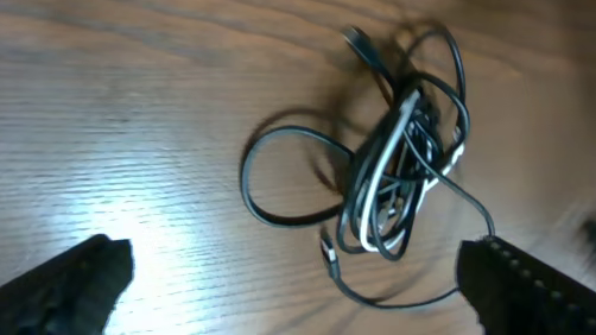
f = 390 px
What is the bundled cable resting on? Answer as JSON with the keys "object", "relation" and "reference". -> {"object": "bundled cable", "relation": "on", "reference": "wooden surface"}
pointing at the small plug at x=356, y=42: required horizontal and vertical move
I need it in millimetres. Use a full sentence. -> In the wrist camera view, aligning the jaws with the small plug at x=356, y=42 takes a move of 38 millimetres right and 10 millimetres up.
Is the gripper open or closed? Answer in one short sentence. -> The gripper is open.
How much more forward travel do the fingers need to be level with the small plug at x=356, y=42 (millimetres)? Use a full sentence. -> Projected onto the approach axis, the distance from the fingertips to the small plug at x=356, y=42 comes to 169 millimetres.
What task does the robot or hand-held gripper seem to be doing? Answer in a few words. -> Reaching to pick up a cable
